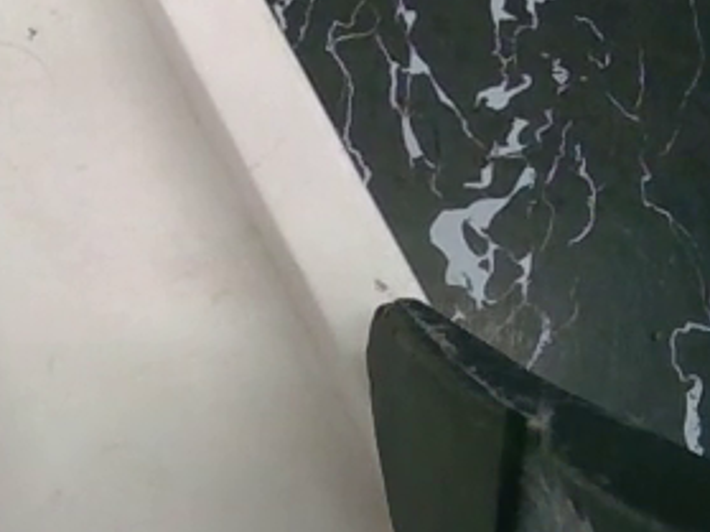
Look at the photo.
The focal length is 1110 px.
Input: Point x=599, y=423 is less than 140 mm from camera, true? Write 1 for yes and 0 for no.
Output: 1
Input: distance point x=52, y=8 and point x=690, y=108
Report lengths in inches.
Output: I get 12.7 in.
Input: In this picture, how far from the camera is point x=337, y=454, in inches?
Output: Its depth is about 7.6 in.
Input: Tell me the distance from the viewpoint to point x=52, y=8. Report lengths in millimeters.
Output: Maybe 198 mm.
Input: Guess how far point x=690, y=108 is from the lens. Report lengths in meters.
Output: Close to 0.462 m.
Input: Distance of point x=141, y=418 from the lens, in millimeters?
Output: Depth: 192 mm.
